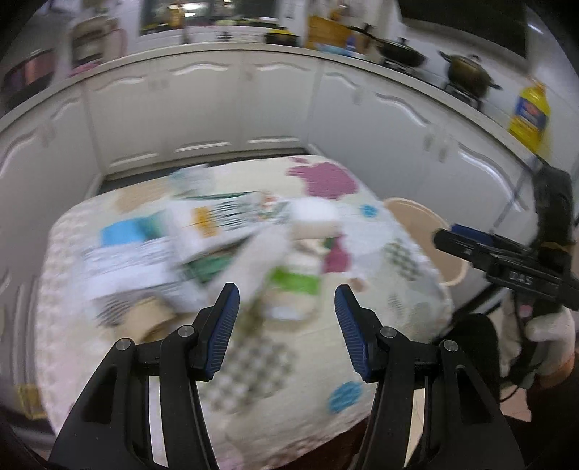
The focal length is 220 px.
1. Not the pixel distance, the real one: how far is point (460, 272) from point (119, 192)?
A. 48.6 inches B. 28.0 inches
B.
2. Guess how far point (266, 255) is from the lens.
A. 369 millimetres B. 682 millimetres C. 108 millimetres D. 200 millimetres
D.
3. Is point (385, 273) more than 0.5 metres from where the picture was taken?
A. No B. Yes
A.
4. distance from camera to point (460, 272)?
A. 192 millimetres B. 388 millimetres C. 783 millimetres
B.
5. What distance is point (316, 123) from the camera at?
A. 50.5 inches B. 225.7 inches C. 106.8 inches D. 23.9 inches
A.
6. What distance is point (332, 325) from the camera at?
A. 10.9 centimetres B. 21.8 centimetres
B.
